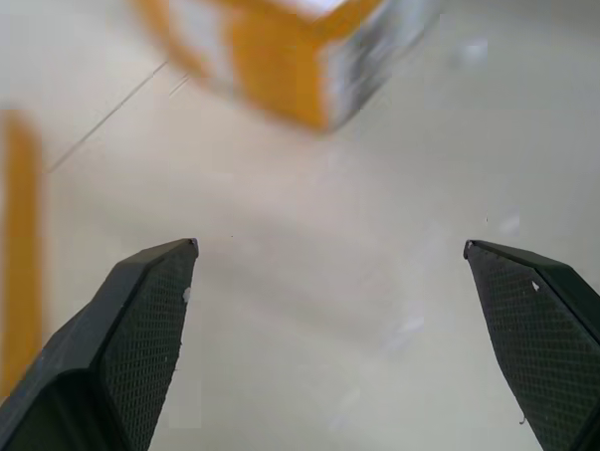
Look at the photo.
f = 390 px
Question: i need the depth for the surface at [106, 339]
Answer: 0.06 metres.

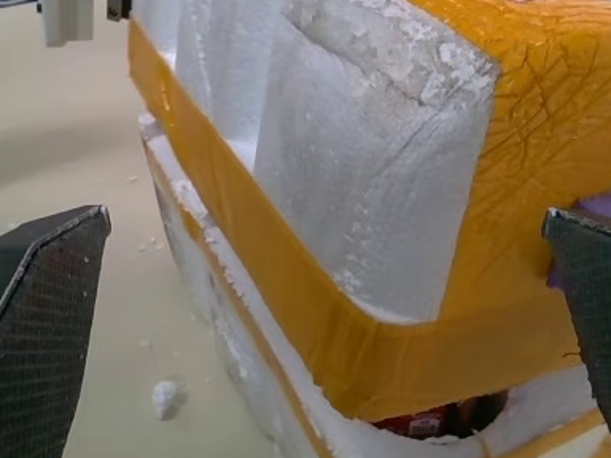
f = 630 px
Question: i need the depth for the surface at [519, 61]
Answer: 0.10 metres.

